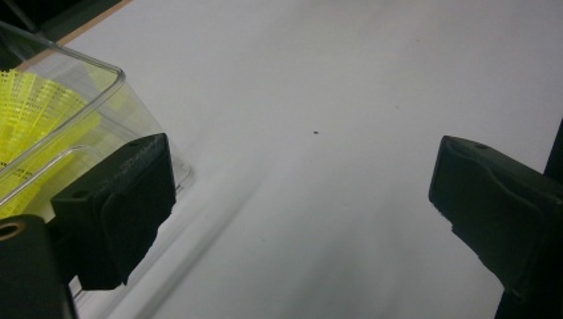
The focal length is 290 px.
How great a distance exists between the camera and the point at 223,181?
0.180m

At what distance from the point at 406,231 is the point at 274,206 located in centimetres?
6.9

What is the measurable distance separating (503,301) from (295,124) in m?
0.139

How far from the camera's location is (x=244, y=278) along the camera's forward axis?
0.141 m

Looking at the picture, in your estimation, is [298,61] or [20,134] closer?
[20,134]

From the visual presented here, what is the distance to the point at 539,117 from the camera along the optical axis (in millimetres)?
157

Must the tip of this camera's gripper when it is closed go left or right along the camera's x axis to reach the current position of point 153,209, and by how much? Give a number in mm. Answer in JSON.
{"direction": "left", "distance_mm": 48}

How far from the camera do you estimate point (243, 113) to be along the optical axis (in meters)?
0.215

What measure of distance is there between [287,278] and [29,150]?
0.119 meters

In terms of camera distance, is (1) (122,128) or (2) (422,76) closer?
(1) (122,128)

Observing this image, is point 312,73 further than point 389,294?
Yes

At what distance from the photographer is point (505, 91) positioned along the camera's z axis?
0.173 metres

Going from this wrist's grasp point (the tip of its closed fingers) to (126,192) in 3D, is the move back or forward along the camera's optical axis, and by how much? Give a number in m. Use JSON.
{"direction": "back", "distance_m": 0.040}

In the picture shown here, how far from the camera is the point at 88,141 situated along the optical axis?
0.124 meters

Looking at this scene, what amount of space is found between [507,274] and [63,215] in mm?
102

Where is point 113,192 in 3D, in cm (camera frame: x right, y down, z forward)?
(-3.9, 0.8, 6.8)

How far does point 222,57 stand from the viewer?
0.885 feet

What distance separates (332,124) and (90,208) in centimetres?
15.1

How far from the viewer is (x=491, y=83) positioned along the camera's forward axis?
0.589 ft

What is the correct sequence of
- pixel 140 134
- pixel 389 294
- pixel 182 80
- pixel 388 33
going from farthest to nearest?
pixel 182 80, pixel 388 33, pixel 140 134, pixel 389 294

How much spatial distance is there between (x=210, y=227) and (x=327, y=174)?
73mm

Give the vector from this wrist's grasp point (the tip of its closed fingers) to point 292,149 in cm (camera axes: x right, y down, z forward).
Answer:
(-0.3, -1.3, 7.1)

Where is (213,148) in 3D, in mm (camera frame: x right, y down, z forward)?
(-47, -7, 200)

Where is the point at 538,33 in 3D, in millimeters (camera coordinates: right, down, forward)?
(177, -86, 196)

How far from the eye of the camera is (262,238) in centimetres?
15.2

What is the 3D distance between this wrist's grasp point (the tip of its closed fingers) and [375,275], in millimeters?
58

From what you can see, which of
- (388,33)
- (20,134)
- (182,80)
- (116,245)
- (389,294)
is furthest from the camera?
(182,80)
